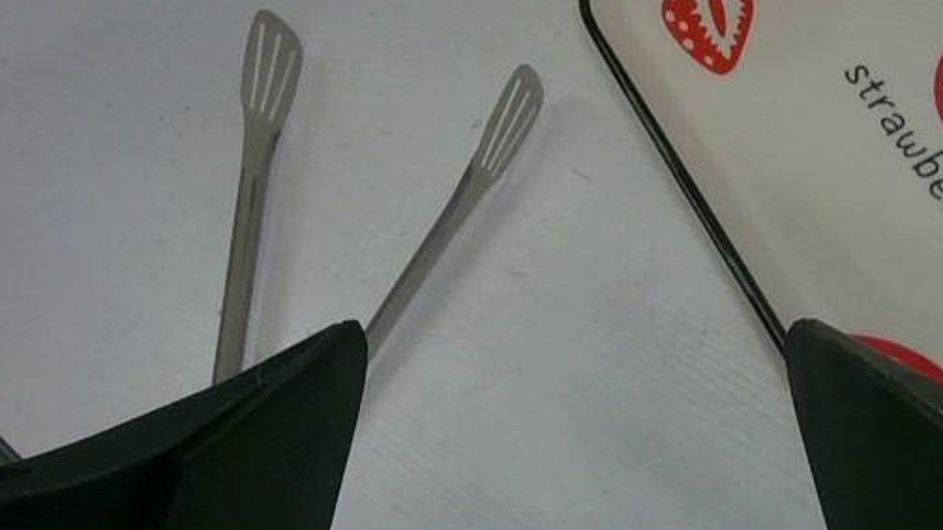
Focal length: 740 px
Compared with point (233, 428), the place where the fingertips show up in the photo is higher.
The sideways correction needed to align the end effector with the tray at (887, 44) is 15 centimetres to the right.
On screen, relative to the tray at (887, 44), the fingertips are lower.
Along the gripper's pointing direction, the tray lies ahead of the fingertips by 22 centimetres.
